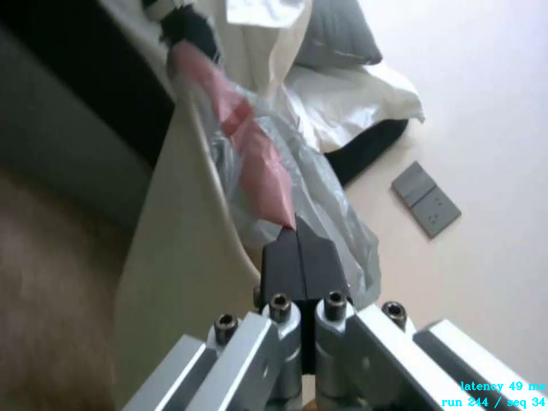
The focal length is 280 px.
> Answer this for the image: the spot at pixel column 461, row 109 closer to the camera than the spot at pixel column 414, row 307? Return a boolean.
False
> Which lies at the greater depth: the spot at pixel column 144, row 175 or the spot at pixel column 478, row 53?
The spot at pixel column 478, row 53
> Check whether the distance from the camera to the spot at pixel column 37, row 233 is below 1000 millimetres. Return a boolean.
True
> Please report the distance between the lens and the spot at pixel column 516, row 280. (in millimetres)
About 598 millimetres
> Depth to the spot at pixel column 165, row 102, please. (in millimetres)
About 547 millimetres
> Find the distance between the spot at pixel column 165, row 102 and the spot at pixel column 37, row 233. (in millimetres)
About 332 millimetres
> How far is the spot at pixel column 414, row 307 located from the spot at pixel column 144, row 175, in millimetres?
About 710 millimetres
